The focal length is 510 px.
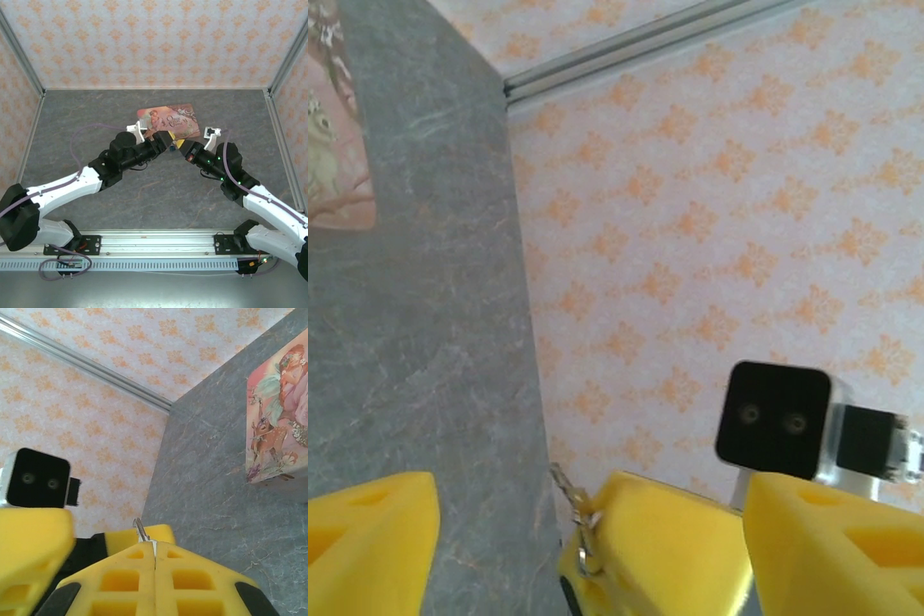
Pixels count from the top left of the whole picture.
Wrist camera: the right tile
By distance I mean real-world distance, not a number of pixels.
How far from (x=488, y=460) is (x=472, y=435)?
0.120 ft

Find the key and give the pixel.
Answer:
(568, 493)

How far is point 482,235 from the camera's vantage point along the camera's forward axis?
22.32 inches

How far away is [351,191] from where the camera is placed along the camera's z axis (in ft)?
0.88

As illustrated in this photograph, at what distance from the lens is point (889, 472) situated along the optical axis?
6.88 inches

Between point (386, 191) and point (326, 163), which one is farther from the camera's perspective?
point (386, 191)

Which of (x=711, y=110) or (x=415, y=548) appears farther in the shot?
(x=711, y=110)

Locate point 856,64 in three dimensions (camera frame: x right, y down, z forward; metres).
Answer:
(0.297, -0.303, 0.640)

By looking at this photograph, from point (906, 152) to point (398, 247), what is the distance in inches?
22.82

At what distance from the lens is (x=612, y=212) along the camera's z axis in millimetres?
719

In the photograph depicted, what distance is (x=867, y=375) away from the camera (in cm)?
60.5

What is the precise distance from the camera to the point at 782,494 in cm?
8.1

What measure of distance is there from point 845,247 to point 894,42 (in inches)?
10.04

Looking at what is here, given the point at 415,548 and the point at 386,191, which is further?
the point at 386,191

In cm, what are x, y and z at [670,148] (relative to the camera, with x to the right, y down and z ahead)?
(7.4, -22.1, 70.3)

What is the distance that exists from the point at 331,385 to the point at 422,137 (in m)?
0.27

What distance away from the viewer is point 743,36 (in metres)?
0.69

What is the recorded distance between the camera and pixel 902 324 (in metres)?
0.60
